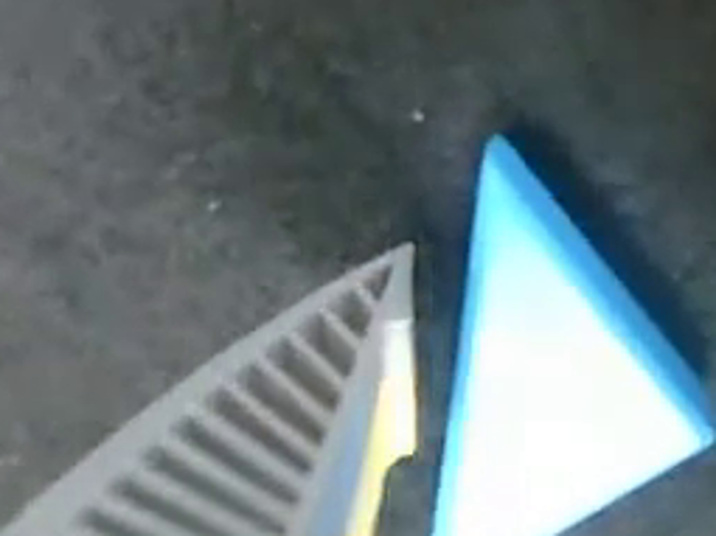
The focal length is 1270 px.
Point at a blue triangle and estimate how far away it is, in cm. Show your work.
Pixel: (554, 374)
Endpoints: (459, 369), (706, 401)
Span in the image = sqrt((706 - 459)^2 + (401 - 369)^2) = 249 px
Real span: about 2.3 cm
Depth = focal length * real span / span in the image = 1270 * 2.3 / 249 = 11.7 cm
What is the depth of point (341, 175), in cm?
10.8
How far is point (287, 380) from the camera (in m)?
0.10
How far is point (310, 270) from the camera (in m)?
0.11
